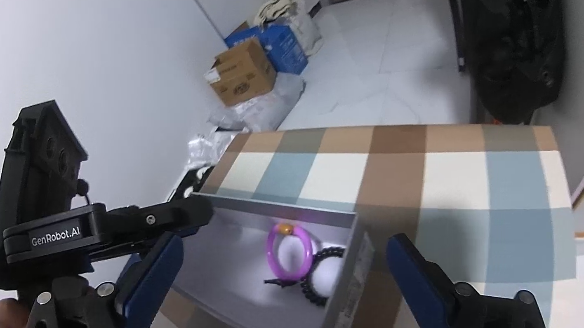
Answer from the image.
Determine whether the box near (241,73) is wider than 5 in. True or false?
true

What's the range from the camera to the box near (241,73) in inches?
Depth: 41.9 in.

